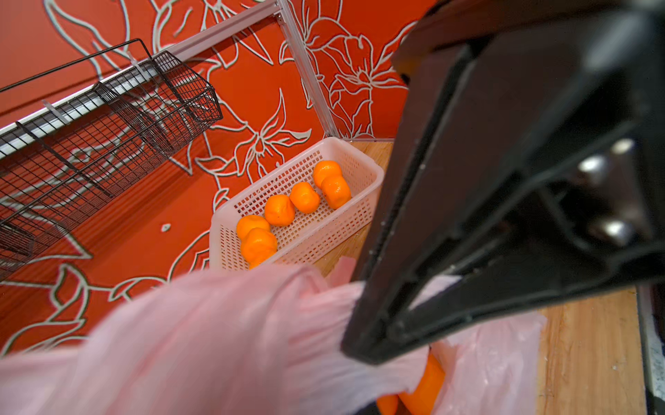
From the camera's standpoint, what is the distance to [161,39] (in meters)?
0.48

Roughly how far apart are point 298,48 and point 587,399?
0.89 metres

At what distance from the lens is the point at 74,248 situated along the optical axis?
0.42 metres

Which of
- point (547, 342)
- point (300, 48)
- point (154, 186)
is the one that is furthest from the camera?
point (300, 48)

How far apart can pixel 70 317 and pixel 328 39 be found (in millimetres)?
831

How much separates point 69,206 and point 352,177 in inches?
20.68

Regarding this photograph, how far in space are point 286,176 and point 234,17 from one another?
0.39m

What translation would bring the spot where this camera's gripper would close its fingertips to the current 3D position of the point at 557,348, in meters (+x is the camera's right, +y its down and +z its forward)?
(0.246, 0.105, 0.164)

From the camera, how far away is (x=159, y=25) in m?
0.48

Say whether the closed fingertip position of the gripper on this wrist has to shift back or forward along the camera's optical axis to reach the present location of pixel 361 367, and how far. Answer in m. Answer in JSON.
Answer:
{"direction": "back", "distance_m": 0.025}

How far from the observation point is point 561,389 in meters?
0.24

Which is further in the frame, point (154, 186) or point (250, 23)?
point (250, 23)

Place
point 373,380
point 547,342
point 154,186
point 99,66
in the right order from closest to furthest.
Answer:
point 373,380 < point 547,342 < point 99,66 < point 154,186

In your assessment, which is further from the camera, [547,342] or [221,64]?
[221,64]

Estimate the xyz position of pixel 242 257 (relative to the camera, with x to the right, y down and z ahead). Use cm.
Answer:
(-20.3, 11.4, 50.2)

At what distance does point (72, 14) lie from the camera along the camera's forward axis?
37.0 cm

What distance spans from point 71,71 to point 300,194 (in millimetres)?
426

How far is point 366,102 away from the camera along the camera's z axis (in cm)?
75.0

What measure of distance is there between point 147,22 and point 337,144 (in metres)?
0.44

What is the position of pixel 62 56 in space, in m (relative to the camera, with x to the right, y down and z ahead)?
(-0.433, -0.213, 0.367)

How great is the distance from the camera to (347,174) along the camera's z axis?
0.59 m

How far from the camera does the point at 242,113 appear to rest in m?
0.65

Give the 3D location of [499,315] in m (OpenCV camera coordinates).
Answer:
(0.046, 0.030, 0.065)

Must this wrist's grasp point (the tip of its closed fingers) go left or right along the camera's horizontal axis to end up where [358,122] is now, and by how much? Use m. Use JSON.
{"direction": "right", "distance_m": 0.078}

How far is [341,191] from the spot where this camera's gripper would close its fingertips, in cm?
43.3

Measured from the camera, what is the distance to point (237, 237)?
548 mm
